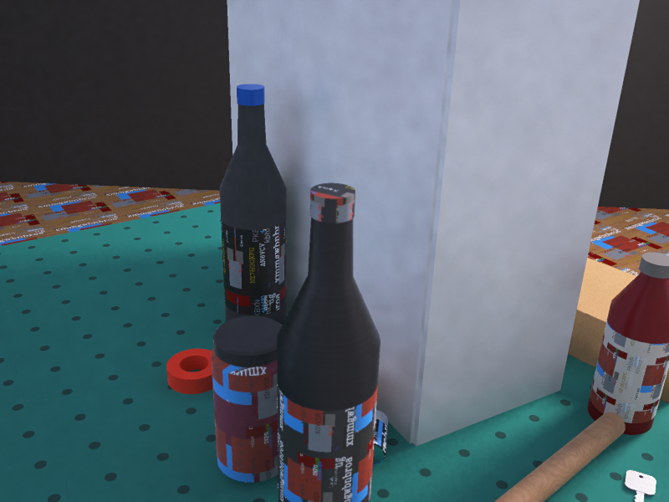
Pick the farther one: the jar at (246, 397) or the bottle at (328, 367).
The jar, by depth.
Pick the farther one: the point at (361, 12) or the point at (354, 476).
The point at (361, 12), by depth.
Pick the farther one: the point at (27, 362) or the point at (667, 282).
The point at (27, 362), by depth.
